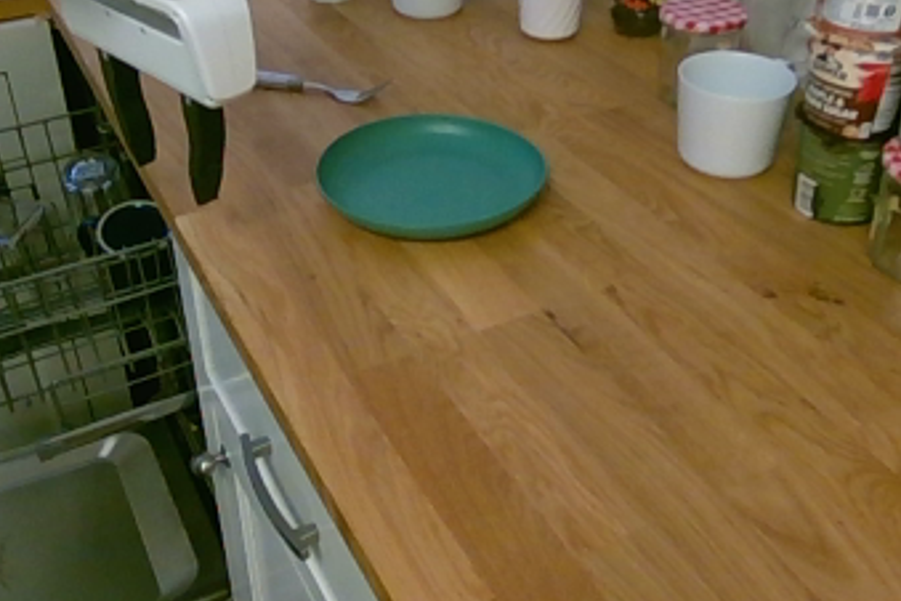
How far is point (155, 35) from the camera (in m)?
0.681
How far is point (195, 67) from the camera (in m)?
0.658
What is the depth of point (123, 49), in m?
0.722
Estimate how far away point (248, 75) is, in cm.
67.1
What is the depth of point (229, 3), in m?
0.649
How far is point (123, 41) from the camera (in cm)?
71.7
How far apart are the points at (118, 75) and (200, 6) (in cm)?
15.8
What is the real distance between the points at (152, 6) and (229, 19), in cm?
6.2
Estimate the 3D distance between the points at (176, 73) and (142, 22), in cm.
4.4
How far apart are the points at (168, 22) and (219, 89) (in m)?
0.057
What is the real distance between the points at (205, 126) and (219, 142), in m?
0.021
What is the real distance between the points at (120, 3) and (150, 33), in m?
0.040
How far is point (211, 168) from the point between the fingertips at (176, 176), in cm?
5.9
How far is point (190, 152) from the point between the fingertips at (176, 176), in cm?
6.3
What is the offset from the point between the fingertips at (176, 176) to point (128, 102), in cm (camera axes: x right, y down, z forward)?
-3.4, -5.6, -0.9
